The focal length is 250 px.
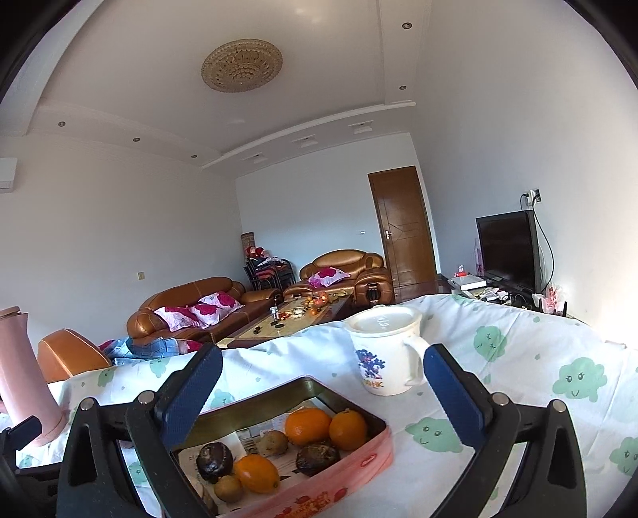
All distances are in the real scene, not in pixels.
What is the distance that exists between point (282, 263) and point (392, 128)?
3.154 metres

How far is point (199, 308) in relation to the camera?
99.06 inches

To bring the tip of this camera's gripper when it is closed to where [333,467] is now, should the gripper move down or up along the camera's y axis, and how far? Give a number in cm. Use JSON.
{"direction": "down", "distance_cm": 10.1}

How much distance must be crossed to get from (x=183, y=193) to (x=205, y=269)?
50.29 inches

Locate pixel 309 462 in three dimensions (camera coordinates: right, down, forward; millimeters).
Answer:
(-11, 163, 167)

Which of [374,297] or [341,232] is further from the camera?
[341,232]

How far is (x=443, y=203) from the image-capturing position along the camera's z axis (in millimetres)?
3122

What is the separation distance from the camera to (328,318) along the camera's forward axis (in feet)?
5.923

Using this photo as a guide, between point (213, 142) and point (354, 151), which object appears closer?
point (213, 142)

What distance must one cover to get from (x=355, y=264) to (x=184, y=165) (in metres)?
3.277

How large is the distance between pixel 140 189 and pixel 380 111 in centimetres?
357.6

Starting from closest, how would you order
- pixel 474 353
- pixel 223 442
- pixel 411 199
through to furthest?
pixel 223 442 → pixel 474 353 → pixel 411 199

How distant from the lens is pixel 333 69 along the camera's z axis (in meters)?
1.999

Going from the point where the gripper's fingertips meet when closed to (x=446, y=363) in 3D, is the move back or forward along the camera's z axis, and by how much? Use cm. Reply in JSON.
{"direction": "back", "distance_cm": 4.3}

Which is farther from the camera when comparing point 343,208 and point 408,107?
point 343,208

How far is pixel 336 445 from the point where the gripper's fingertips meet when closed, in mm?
138

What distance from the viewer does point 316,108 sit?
285.3 cm

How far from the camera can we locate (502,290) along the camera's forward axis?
1.321 m

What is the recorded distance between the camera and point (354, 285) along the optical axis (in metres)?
3.317

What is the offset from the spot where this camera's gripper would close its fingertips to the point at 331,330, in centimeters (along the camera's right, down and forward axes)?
(1.5, 5.8, 27.4)

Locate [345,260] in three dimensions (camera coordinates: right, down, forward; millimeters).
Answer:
(392, -224, 3968)

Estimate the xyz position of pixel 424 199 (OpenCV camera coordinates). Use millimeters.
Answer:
(1845, -1358, 3988)

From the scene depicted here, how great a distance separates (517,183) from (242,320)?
2888 millimetres

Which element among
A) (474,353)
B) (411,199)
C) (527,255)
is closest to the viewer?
(474,353)

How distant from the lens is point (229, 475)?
6.25 inches

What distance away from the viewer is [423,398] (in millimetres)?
250

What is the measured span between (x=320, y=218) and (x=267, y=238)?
110.6 cm
